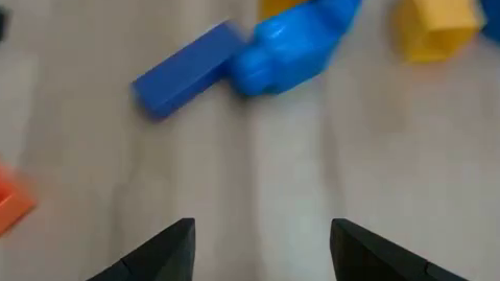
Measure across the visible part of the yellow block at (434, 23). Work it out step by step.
Physical span ~ 5.0 cm
Edges: (394, 23), (481, 23)
Apparent span = 481 - 394 = 87 px
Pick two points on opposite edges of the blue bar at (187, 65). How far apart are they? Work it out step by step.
Physical span ~ 2.7 cm
Edges: (178, 51), (204, 90)
Apparent span = sqrt((204 - 178)**2 + (90 - 51)**2) = 47 px
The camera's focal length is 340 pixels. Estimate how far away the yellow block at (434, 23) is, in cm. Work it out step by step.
Distance = focal length * physical span / apparent span = 340 * 5.0 / 87 = 19.5 cm
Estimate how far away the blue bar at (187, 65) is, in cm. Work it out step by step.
Distance = focal length * physical span / apparent span = 340 * 2.7 / 47 = 19.5 cm
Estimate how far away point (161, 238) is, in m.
0.09
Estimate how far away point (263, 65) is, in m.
0.19
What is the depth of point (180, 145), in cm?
20.0
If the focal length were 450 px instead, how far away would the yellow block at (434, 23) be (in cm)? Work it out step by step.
Distance = focal length * physical span / apparent span = 450 * 5.0 / 87 = 25.9 cm
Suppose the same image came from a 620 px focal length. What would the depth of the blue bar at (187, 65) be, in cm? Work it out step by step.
Distance = focal length * physical span / apparent span = 620 * 2.7 / 47 = 35.6 cm
